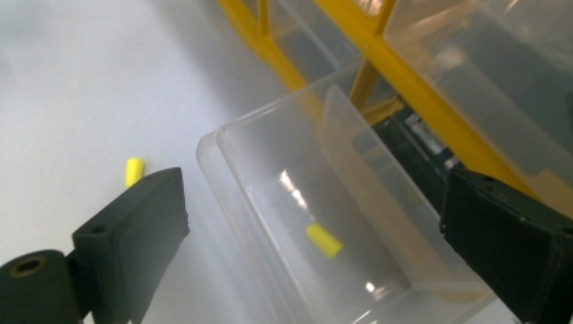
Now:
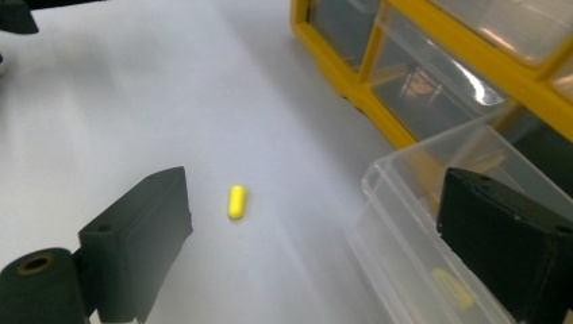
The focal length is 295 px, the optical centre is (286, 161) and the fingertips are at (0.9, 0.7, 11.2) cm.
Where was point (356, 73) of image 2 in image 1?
[257, 24]
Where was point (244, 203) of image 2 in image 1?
[141, 175]
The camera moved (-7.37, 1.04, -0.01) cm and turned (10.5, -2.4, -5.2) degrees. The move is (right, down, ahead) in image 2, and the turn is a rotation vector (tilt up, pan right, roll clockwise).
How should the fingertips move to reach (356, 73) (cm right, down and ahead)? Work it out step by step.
Match in image 1: (257, 24)
Lens distortion: small
Corrected for the turn = (257, 24) rotated by (-10.5, 2.4, 5.2) degrees = (280, 84)
Parallax in x = 280 - 356 = -76 px
Pixels from centre = 280 - 286 = -6 px
Depth = (focal length * move right - pixels from centre * move ahead) / parallax = (295 * (-7.37) - (-6) * (-0.01)) / (-76) = (-2174.15 - 0.06) / (-76) = -2174.21 / (-76) = 28.6 cm
Right of the camera = (x - centre x) * depth / focal length = (356 - 286) * 28.6 / 295 = 6.8 cm
Down from the camera = (y - centre y) * depth / focal length = (73 - 161) * 28.6 / 295 = -8.5 cm
From the fingertips = (right, down, depth) - fingertips = (6.8, -8.5, 28.6) - (0.9, 0.7, 11.2) = (5.9, -9.2, 17.4) cm
Between the fingers? no
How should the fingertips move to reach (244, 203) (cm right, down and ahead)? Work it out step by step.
Match in image 1: (141, 175)
Lens distortion: small
Corrected for the turn = (141, 175) rotated by (-10.5, 2.4, 5.2) degrees = (150, 217)
Parallax in x = 150 - 244 = -94 px
Pixels from centre = 150 - 286 = -136 px
Depth = (focal length * move right - pixels from centre * move ahead) / parallax = (295 * (-7.37) - (-136) * (-0.01)) / (-94) = (-2174.15 - 1.36) / (-94) = -2175.51 / (-94) = 23.1 cm
Right of the camera = (x - centre x) * depth / focal length = (244 - 286) * 23.1 / 295 = -3.3 cm
Down from the camera = (y - centre y) * depth / focal length = (203 - 161) * 23.1 / 295 = 3.3 cm
From the fingertips = (right, down, depth) - fingertips = (-3.3, 3.3, 23.1) - (0.9, 0.7, 11.2) = (-4.2, 2.6, 11.9) cm
Between the fingers? no
